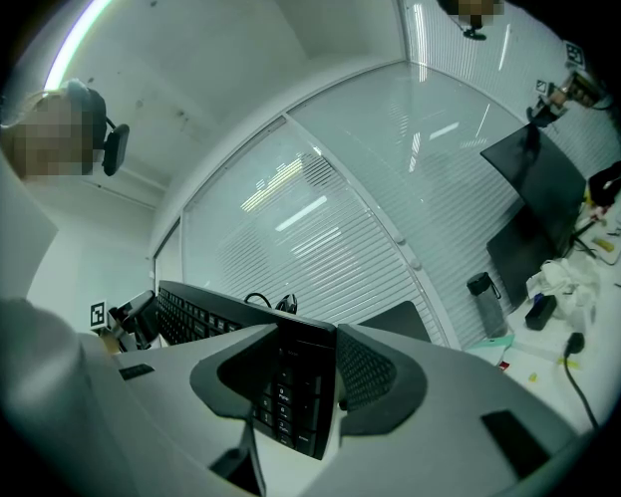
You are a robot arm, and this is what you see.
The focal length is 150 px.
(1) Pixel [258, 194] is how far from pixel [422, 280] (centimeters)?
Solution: They're about 83.3 centimeters apart.
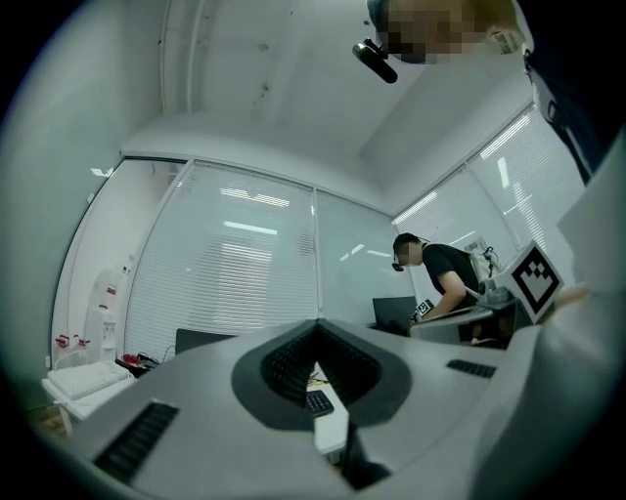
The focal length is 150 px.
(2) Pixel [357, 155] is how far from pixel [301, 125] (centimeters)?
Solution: They're about 113.2 centimeters apart.
